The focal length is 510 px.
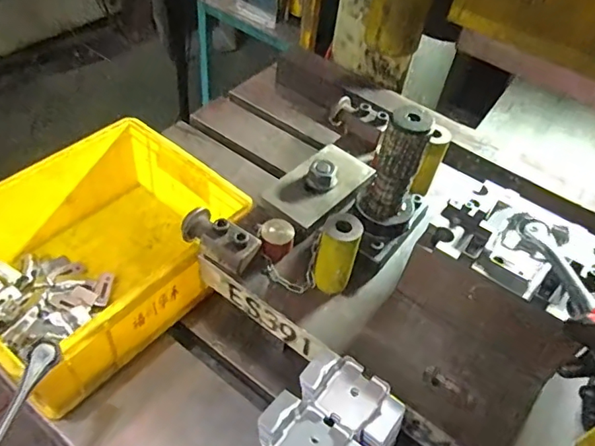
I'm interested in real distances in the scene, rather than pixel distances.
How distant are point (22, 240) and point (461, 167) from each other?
0.722 m

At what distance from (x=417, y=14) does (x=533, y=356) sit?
38.4 centimetres

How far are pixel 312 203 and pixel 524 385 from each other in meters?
0.312

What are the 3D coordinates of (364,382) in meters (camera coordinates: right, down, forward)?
(0.061, 0.146, 0.468)

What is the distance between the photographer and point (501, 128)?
121.4 cm

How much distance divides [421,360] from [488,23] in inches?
13.61

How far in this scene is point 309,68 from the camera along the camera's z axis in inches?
40.20

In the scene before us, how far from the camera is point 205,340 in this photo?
68.4 cm

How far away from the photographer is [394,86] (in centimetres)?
101.0

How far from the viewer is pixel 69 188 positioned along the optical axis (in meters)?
0.723

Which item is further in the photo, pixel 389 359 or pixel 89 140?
pixel 89 140

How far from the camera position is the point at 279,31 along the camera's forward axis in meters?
1.433

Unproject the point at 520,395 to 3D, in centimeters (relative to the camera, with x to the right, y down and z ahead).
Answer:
(22.9, 17.8, 53.2)

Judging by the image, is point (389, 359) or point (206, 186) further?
point (206, 186)

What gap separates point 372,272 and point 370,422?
210 mm

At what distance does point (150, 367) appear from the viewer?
0.649 metres

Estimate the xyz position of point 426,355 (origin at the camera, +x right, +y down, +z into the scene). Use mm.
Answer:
(137, 140, 545)

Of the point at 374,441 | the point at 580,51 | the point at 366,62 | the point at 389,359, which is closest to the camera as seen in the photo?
the point at 580,51

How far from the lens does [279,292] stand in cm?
58.2

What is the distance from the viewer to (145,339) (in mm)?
657

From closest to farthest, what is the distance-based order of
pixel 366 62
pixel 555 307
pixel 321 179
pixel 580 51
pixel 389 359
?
pixel 580 51
pixel 555 307
pixel 389 359
pixel 321 179
pixel 366 62

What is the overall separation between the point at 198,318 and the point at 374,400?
1.020 ft

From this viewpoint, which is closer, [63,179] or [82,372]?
[82,372]
